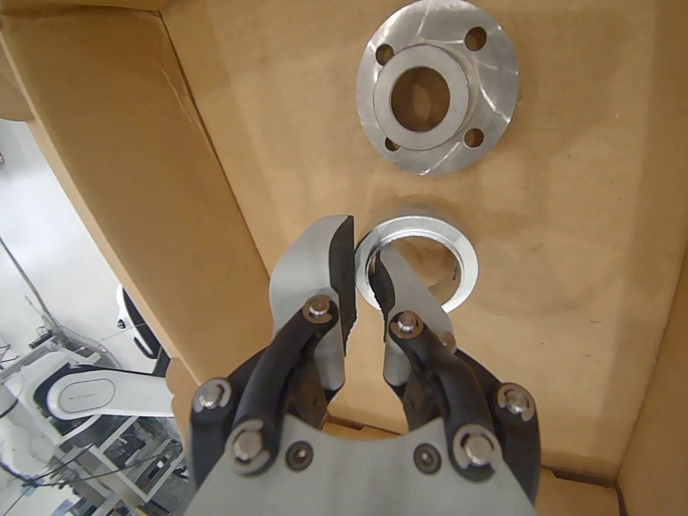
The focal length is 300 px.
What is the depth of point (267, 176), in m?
0.157
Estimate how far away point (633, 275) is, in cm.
11.0
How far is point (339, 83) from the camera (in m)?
0.119
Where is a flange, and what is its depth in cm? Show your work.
Pixel: (418, 129)
Endpoints: (356, 86), (517, 86)
Apparent size = 517 − 356 = 161 px
True size ≈ 5.4 cm
Distance from the camera = focal length × true size ÷ apparent size = 300 × 5.4 ÷ 161 = 10.1 cm
